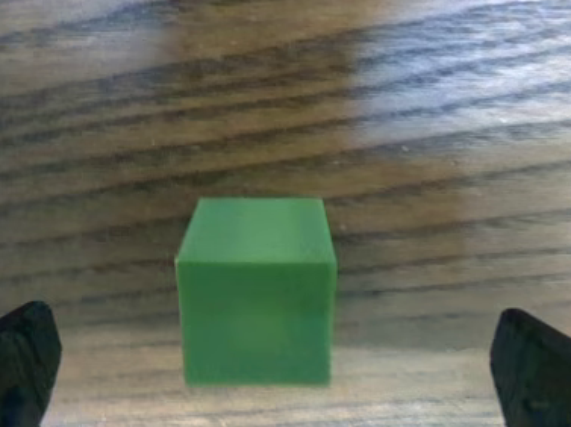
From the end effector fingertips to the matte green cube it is 3 cm.
